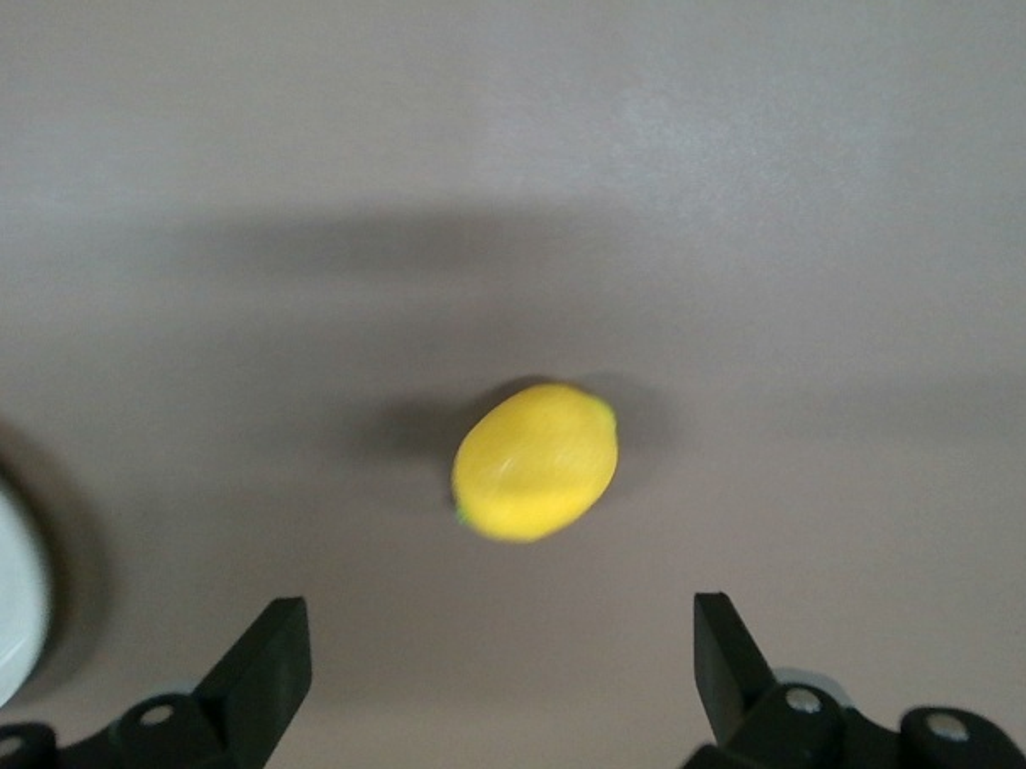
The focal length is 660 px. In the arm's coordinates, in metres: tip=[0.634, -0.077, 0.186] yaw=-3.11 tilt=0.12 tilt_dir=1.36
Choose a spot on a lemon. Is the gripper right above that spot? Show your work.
Lemon: at (535, 463)
Where the gripper would land: (526, 432)
Error right in the picture: about 0.005 m
Error up in the picture: about -0.012 m
Picture right, in the arm's axes = (cos(yaw), sin(yaw)) = (cos(-3.11), sin(-3.11)) = (-1.000, -0.032)
Picture up, in the arm's axes = (-sin(yaw), cos(yaw)) = (0.032, -1.000)
Move = error right * picture right + error up * picture up = 0.005 * (-1.000, -0.032) + (-0.012) * (0.032, -1.000) = (-0.005, 0.012) m
Target = tip + move = (0.634, -0.077) + (-0.005, 0.012) = (0.629, -0.065) m
Distance to move = sqrt((-0.005)^2 + 0.012^2) = 0.013 m
Lined up (within 0.02 m)? 0.013 < 0.02, so yes
